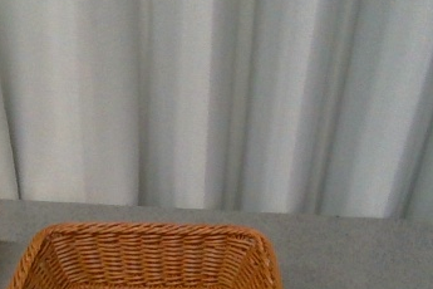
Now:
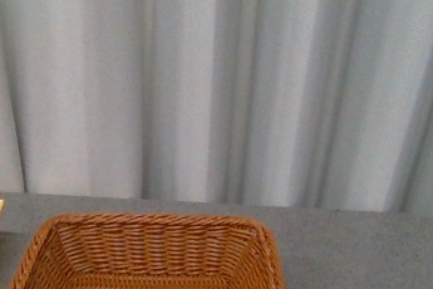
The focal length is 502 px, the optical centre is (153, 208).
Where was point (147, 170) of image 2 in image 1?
[144, 176]
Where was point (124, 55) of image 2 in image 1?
[120, 60]
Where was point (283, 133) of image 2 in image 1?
[281, 139]
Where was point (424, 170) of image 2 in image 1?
[425, 175]
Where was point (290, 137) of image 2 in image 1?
[289, 143]
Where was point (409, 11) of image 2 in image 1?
[410, 15]
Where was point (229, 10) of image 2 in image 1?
[226, 14]
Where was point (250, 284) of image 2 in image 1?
out of view
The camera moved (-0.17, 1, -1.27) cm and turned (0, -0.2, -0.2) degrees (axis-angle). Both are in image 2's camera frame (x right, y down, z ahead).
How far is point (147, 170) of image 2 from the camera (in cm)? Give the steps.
Same point in image 1: (144, 176)
Lens distortion: small
With the camera's turn undone = (144, 176) rotated by (0, 0.2, 0.2) degrees = (146, 176)
Disparity in y = 176 − 170 = 6 px, too small to triangulate
Estimated depth ≈ 73.0 cm
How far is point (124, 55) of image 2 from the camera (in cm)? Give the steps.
Same point in image 1: (120, 60)
Lens distortion: small
With the camera's turn undone = (120, 60) rotated by (0, 0.2, 0.2) degrees = (122, 60)
Disparity in y = 60 − 55 = 5 px, too small to triangulate
Estimated depth ≈ 62.3 cm
